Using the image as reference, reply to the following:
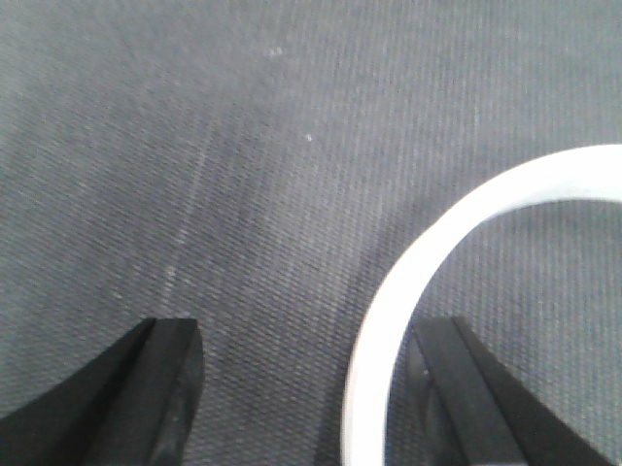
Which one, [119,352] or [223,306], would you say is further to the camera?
[223,306]

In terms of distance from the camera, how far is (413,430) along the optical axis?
13.0 cm

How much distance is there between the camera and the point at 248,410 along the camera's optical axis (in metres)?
0.131

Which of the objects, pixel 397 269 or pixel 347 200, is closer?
pixel 397 269

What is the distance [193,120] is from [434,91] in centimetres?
8.3

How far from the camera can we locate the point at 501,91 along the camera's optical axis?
17.0 centimetres

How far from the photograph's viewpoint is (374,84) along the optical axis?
0.548ft

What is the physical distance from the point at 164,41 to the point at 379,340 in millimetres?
121

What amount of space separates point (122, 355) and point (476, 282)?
10.4 centimetres

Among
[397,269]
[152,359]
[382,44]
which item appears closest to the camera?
[152,359]

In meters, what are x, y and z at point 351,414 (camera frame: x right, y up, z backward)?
(0.013, -0.048, -0.113)

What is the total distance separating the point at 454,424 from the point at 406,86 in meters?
0.120

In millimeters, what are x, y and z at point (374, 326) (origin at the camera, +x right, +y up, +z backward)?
(19, -29, -119)

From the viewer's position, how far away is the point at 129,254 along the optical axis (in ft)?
0.467

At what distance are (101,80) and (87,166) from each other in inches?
1.22

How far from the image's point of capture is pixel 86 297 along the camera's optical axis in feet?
0.452

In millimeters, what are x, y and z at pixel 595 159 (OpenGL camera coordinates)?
(87, 14, -141)

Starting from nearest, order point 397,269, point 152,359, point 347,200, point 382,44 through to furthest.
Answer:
point 152,359, point 397,269, point 347,200, point 382,44

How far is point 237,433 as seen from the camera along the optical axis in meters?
0.129

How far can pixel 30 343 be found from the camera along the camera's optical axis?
133mm

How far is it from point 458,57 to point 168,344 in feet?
0.458

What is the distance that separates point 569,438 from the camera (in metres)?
0.070

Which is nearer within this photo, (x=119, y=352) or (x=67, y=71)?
(x=119, y=352)
